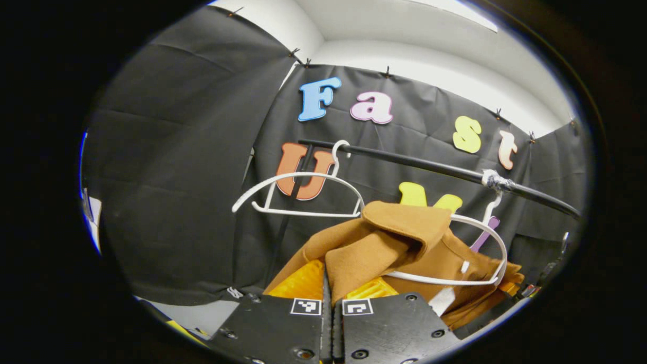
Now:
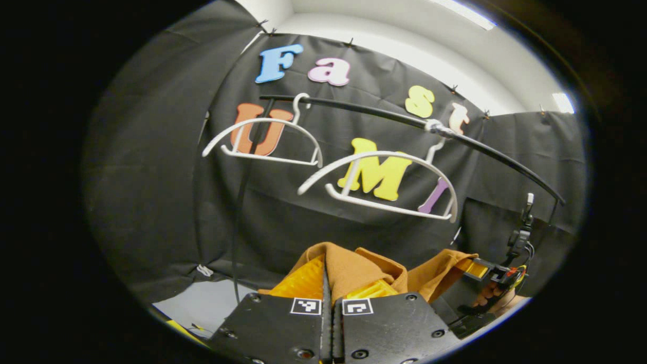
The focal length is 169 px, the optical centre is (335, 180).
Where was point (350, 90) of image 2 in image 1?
[394, 127]
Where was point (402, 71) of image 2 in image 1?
[445, 100]
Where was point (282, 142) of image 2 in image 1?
[326, 189]
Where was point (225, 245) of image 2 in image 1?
[261, 275]
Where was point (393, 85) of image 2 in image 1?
[438, 118]
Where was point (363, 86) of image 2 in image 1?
[407, 122]
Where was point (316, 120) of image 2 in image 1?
[361, 163]
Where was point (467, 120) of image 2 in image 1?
[515, 148]
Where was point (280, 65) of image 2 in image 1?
[321, 101]
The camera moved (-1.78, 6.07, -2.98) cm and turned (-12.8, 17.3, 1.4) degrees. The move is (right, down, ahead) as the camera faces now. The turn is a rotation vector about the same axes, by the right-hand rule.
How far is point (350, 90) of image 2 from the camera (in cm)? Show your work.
In image 1: (394, 127)
Lens distortion: too large to triangulate
Estimated depth ≈ 73.9 cm
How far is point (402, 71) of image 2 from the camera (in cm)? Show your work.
In image 1: (445, 100)
Lens distortion: too large to triangulate
Estimated depth ≈ 71.6 cm
